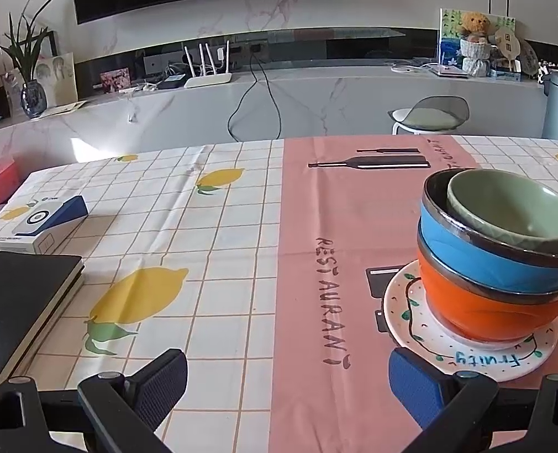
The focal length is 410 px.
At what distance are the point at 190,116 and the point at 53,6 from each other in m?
0.95

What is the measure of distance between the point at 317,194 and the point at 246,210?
3.52 inches

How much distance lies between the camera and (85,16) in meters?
1.52

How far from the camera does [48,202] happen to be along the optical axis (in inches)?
19.41

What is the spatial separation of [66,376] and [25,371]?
0.04m

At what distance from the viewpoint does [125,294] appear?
0.37 metres

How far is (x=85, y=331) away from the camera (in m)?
0.33

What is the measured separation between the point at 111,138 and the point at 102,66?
1.341 feet

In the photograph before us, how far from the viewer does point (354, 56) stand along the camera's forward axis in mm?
1738

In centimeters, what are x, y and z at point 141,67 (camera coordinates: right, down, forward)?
(-64.1, -75.6, 176.2)

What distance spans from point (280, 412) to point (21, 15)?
7.157 feet

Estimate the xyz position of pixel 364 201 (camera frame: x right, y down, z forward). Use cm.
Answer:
(10.0, -3.0, 47.9)

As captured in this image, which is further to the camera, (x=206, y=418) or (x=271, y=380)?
(x=271, y=380)

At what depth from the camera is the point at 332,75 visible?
1572 mm

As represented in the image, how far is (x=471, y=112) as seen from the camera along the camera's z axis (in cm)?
155.5

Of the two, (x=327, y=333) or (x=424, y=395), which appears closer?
(x=424, y=395)

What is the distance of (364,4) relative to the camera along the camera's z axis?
1.58 m

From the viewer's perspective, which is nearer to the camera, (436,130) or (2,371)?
(2,371)

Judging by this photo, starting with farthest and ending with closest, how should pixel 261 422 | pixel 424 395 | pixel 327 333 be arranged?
pixel 327 333, pixel 261 422, pixel 424 395

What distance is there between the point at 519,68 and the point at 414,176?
1.51 metres

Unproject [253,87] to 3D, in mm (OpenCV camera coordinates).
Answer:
(-102, -551, 1567)

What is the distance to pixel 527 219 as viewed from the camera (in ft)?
0.86

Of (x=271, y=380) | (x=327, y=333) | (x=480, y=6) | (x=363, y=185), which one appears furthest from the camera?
(x=480, y=6)
